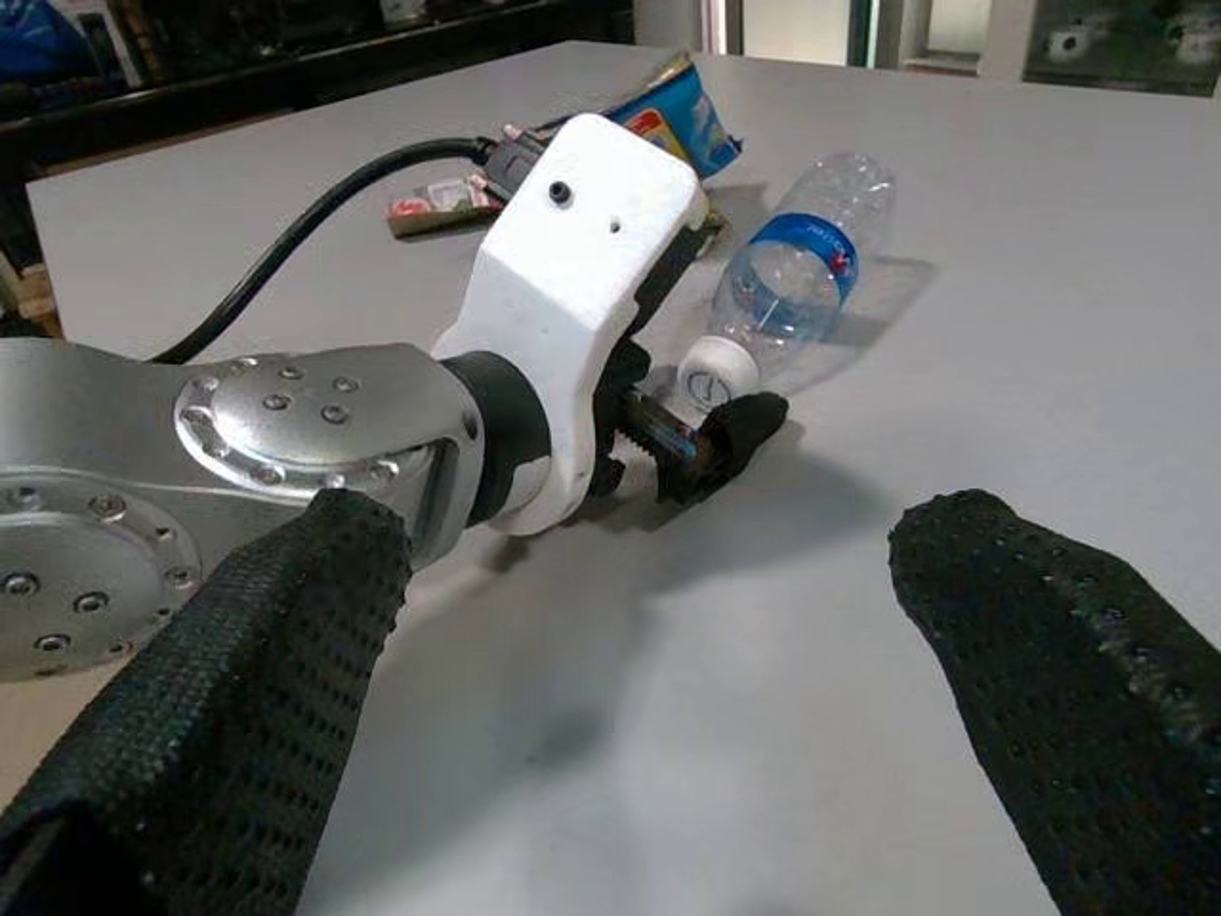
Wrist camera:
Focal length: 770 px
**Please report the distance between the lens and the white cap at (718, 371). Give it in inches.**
11.5 in

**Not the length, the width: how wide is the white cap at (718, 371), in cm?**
2.8 cm

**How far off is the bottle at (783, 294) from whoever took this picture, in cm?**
33.0 cm

